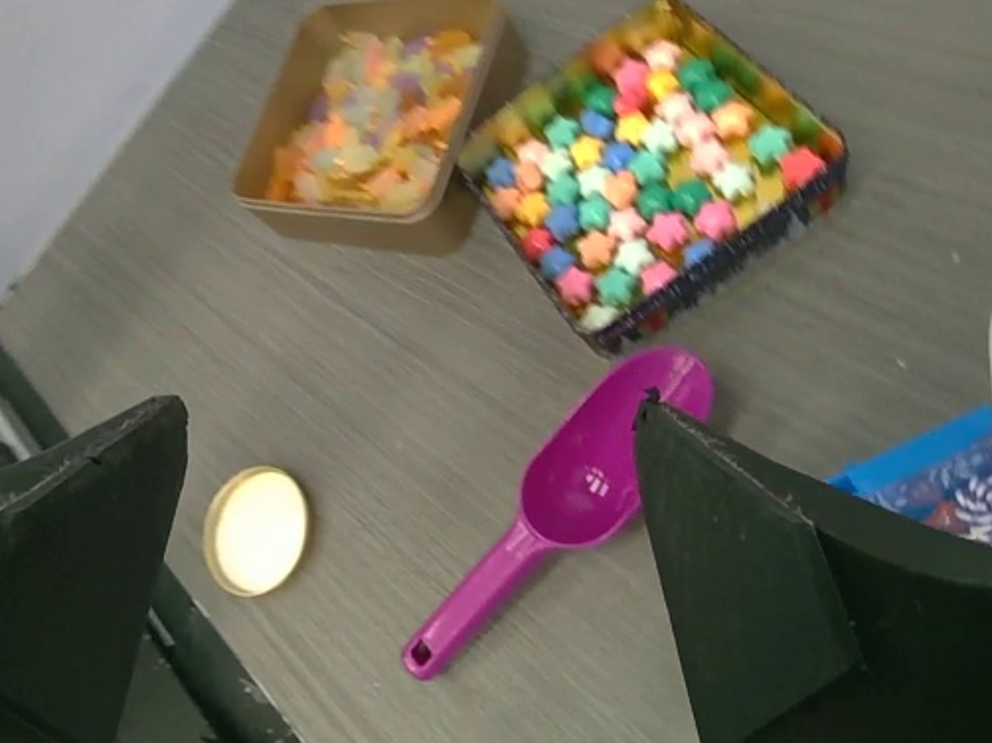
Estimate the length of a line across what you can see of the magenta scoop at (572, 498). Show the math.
Actual size ≈ 22.6 cm
Edge pixels: (425, 679), (691, 355)
Apparent size = √((691 - 425)² + (679 - 355)²) = 419 px
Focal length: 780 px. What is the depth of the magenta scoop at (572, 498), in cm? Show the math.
Distance from the camera = focal length × actual size / apparent size = 780 × 22.6 / 419 = 42.1 cm
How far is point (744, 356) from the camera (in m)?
0.43
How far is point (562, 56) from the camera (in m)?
0.56
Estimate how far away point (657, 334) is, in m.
0.45
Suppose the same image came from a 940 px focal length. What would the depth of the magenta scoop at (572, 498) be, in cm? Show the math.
Distance from the camera = focal length × actual size / apparent size = 940 × 22.6 / 419 = 50.7 cm
